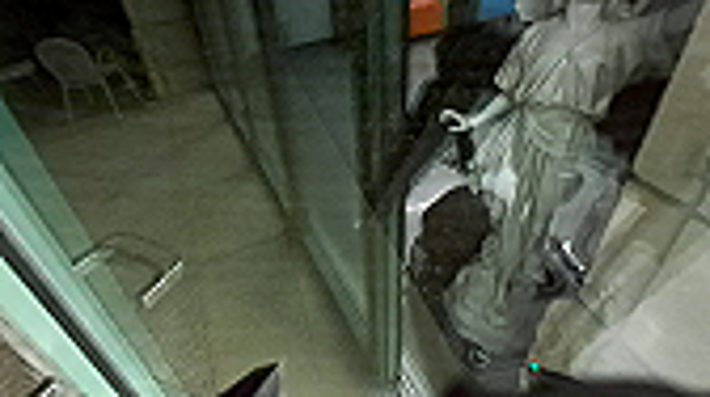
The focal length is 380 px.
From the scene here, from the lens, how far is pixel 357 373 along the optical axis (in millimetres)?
2023

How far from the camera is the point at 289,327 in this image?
2.08m

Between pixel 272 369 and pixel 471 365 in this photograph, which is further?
pixel 471 365

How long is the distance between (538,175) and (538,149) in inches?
2.89

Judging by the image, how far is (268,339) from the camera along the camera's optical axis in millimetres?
2049

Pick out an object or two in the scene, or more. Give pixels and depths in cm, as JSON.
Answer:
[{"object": "person", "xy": [555, 158], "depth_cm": 106.6}]

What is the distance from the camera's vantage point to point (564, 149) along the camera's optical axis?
1.05 metres

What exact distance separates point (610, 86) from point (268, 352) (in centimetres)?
190.4

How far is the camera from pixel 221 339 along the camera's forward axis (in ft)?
6.00

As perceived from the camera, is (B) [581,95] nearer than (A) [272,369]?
No

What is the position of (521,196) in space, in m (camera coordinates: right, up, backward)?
(0.527, 0.007, -1.195)

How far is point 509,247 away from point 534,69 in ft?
1.91

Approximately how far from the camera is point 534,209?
1165mm

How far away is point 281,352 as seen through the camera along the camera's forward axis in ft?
6.68

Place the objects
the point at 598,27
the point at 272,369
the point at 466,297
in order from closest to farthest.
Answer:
the point at 272,369, the point at 598,27, the point at 466,297

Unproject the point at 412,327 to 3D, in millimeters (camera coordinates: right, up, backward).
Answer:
(304, -675, -1992)

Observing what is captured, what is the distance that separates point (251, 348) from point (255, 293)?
0.30 metres

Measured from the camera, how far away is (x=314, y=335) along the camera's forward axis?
2099 millimetres
